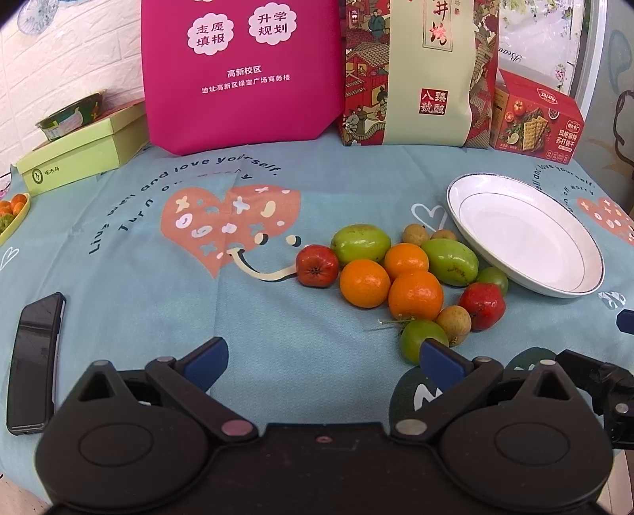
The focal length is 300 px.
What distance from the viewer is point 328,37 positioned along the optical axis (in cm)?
31.2

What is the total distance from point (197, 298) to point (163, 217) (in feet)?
0.426

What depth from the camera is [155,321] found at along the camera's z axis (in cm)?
19.5

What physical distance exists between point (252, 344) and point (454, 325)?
0.440 ft

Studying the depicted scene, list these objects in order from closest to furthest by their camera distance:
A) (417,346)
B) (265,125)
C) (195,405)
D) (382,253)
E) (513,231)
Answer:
(195,405), (417,346), (382,253), (513,231), (265,125)

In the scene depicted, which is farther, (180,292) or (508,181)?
(508,181)

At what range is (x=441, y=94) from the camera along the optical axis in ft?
1.092

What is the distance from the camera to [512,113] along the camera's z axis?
0.365 meters

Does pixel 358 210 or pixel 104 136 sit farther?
pixel 104 136

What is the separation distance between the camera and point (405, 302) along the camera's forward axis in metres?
0.187

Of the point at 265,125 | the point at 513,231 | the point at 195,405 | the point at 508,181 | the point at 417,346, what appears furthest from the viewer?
the point at 265,125

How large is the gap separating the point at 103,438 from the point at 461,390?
9.3 cm

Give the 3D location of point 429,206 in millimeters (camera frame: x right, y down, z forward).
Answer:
(115, -71, 303)

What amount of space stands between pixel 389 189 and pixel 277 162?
146 mm

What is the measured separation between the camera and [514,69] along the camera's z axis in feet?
1.384

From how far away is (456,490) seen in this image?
0.039m

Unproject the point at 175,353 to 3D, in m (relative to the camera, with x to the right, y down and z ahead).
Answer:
(-0.101, 0.056, 0.178)

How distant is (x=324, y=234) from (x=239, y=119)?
240 millimetres

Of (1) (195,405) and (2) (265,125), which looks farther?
(2) (265,125)

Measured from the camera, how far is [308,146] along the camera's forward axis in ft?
1.288

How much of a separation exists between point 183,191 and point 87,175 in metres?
0.276

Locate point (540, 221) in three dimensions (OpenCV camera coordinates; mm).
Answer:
(268, -62, 290)

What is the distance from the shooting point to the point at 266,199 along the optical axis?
0.948 feet
